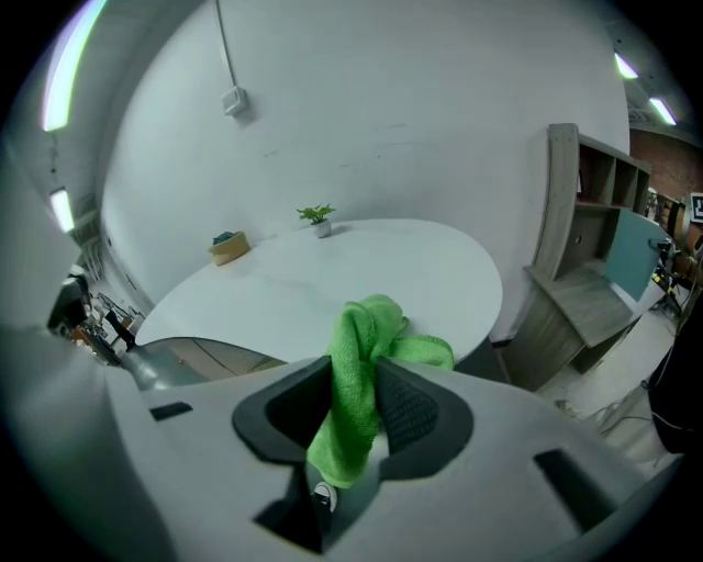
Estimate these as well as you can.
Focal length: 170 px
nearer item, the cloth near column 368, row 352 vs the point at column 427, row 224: the cloth near column 368, row 352
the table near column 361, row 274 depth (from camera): 26.5 centimetres
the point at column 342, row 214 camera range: 59.9 centimetres
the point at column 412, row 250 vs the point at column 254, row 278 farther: the point at column 254, row 278
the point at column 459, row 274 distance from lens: 20.4 centimetres
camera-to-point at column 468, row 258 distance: 22.8 centimetres
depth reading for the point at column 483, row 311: 14.9 centimetres
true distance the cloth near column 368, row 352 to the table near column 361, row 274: 16.8 centimetres
